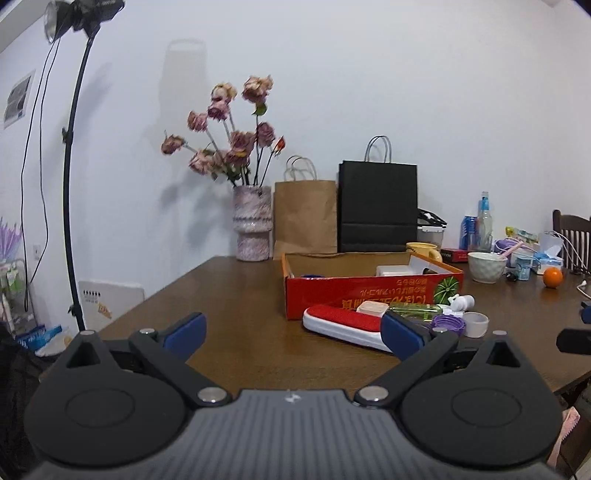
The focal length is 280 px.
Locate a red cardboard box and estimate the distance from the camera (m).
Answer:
(369, 293), 0.431 m

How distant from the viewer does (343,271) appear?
2.138ft

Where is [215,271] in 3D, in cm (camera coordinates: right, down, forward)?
(-21.4, 6.8, 72.0)

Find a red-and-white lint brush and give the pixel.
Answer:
[343, 326]

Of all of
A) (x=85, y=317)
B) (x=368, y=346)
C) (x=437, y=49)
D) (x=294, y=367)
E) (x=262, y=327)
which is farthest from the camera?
(x=85, y=317)

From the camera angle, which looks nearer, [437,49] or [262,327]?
[262,327]

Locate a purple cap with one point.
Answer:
(448, 324)

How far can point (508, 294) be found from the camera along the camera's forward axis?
0.498m

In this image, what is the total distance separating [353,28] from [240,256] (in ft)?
3.227

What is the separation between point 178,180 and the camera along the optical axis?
0.946m

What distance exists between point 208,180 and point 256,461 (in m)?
0.995

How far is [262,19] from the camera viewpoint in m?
0.830

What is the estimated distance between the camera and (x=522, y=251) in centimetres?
62.8

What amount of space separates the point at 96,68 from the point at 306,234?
4.330ft

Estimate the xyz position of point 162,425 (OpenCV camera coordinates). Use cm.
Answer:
(-2.8, 3.8, 4.4)

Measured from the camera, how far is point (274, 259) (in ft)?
2.893

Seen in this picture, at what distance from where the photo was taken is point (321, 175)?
0.920m

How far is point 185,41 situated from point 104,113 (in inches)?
18.68

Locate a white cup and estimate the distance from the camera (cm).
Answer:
[474, 324], 32.8 cm

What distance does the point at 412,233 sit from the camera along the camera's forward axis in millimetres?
821

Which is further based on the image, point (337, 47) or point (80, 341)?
point (337, 47)
